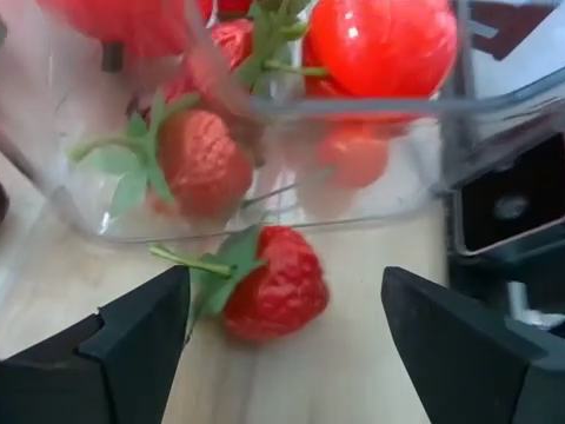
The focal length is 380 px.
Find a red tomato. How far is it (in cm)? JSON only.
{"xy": [381, 40], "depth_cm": 12.3}
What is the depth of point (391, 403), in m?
0.117
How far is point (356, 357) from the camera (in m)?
0.121
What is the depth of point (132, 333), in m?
0.068
